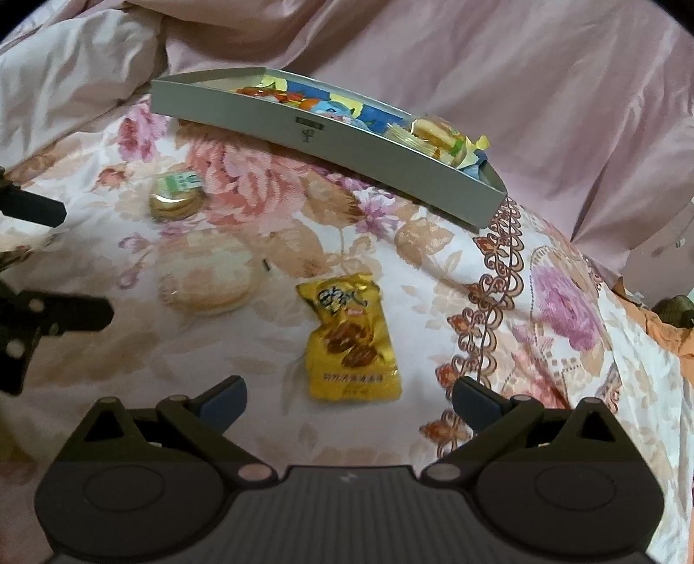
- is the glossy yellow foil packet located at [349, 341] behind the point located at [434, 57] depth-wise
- No
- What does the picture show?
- A black gripper faces a shiny yellow packet and other wrapped items on a floral cloth, with a grey tray of packaged items behind them.
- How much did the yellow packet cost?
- I can't tell its price from the photo.
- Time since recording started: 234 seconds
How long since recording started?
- 234 seconds
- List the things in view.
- Yellow packet, two other wrapped items, grey tray of packaged items, floral cloth, pink fabric, black gripper parts
